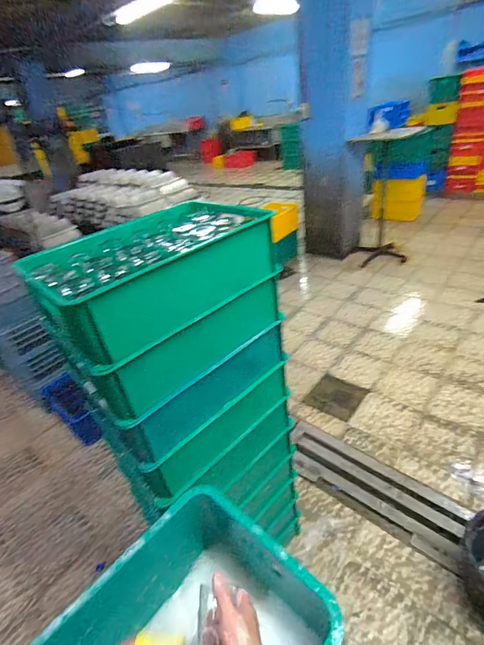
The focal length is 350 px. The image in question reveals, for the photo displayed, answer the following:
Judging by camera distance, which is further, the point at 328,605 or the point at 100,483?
the point at 100,483

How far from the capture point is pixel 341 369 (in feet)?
7.789

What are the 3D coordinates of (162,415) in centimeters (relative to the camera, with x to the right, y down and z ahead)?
(-16.8, 19.8, 73.3)

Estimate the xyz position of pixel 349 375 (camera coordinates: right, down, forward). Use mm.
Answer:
(708, 348, 2288)

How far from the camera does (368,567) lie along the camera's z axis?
1.357 metres

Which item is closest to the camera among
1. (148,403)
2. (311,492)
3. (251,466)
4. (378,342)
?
(148,403)

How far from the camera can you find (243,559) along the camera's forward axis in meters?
0.773

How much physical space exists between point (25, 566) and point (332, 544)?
53.08 inches

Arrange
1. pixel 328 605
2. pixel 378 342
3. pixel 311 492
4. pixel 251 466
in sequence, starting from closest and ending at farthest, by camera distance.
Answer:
1. pixel 328 605
2. pixel 251 466
3. pixel 311 492
4. pixel 378 342

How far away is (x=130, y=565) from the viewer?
671 millimetres

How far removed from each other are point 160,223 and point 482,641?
1.710 m

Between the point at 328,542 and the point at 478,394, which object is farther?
the point at 478,394

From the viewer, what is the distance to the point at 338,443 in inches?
71.00

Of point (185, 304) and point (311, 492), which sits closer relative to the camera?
point (185, 304)

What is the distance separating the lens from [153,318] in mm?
677

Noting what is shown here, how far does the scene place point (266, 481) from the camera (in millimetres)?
1121

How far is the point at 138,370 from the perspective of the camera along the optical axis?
65.6cm

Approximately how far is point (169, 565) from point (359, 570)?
96.7 cm

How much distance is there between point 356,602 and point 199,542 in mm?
893

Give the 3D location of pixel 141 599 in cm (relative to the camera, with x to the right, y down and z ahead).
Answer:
(-20.8, 57.5, 71.8)

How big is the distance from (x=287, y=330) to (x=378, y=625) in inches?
78.00

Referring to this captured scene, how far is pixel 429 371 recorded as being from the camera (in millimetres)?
2202

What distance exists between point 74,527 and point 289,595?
4.643 ft
